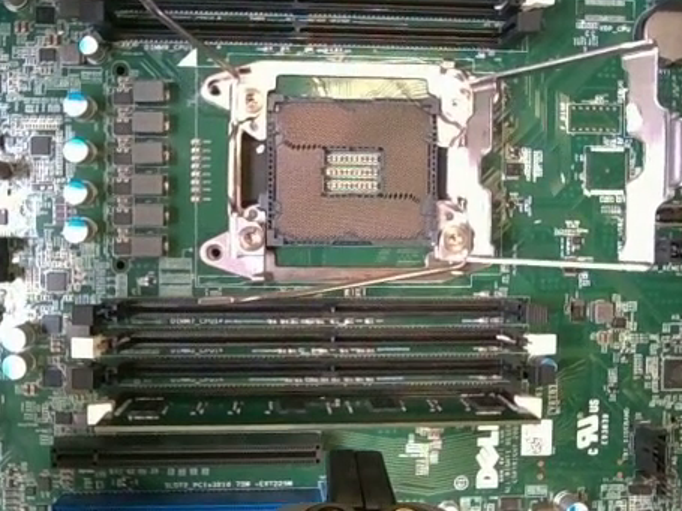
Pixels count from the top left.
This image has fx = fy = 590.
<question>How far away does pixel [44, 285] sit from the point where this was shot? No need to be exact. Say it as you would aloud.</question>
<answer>Twenty centimetres.</answer>
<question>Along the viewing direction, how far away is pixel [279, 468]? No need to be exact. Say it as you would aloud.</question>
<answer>Twenty-one centimetres.</answer>
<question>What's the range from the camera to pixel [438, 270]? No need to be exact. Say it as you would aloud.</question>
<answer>Twenty-one centimetres.</answer>
